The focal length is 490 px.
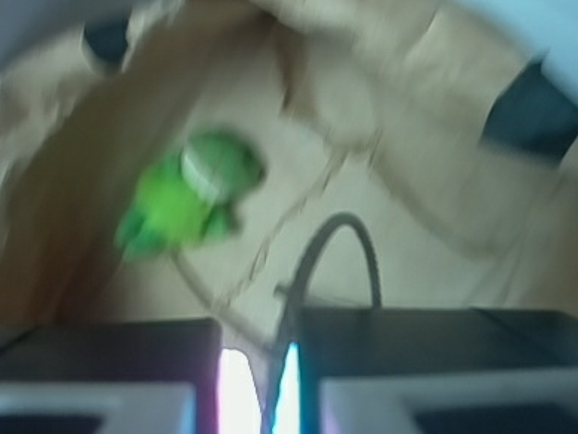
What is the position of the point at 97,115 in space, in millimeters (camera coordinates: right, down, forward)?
(-89, -47, 220)

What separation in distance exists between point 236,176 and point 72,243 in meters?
0.10

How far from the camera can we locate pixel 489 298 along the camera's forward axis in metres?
0.23

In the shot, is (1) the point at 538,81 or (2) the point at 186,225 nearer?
(1) the point at 538,81

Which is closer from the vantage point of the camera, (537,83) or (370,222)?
(537,83)

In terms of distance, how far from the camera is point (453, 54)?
5.09 inches

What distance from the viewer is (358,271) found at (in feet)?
0.79

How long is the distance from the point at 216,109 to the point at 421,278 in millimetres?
129

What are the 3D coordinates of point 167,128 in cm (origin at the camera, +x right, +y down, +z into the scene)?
(-6.3, -4.5, 24.8)

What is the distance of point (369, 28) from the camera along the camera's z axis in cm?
13.0

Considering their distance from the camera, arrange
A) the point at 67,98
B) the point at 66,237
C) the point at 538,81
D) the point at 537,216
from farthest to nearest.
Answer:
the point at 66,237
the point at 537,216
the point at 67,98
the point at 538,81

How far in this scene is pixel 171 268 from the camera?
25.6 centimetres

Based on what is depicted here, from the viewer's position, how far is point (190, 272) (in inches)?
10.02

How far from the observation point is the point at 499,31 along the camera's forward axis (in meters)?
0.13

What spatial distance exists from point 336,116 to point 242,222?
70 millimetres

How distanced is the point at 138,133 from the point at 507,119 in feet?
0.58

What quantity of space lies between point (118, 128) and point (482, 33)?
6.88 inches

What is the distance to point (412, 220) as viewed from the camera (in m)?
0.23

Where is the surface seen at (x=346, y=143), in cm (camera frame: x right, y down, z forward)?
(2.8, -3.5, 23.6)

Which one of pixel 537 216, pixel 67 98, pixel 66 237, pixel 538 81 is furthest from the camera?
pixel 66 237

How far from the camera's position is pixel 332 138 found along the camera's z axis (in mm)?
237

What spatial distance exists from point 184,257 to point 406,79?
158mm

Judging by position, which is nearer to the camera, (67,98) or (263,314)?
(67,98)
